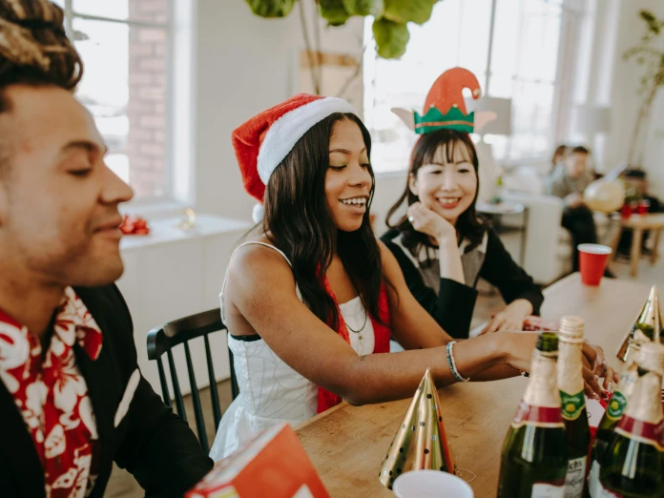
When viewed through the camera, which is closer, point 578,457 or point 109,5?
point 578,457

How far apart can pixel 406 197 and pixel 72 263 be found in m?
1.50

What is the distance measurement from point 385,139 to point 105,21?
285 cm

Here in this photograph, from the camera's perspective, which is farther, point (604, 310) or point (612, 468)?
point (604, 310)

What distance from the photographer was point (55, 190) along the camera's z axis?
0.69m

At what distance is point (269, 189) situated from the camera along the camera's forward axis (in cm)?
143

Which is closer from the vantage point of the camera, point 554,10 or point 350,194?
point 350,194

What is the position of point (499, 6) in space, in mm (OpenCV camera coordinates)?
(1740, -2524, 6493)

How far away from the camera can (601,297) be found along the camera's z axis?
2.04 m

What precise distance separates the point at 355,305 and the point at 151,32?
2486mm

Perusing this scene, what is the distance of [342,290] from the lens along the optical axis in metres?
1.53

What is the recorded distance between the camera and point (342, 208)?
1418 millimetres

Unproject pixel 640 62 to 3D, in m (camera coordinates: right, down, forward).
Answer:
(3.74, -2.26, 7.59)

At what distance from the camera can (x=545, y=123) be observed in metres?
7.83

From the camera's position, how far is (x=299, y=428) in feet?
3.65

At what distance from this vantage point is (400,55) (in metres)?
3.03

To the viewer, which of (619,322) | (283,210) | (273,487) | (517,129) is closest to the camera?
(273,487)

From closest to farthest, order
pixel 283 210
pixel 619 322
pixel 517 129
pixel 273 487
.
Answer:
pixel 273 487, pixel 283 210, pixel 619 322, pixel 517 129

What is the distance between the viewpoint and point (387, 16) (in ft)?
9.37

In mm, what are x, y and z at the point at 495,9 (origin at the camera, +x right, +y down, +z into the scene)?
(1685, -2472, 6433)

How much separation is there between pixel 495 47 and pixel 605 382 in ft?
19.9

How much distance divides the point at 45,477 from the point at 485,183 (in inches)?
188

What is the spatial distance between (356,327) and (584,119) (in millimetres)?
6305
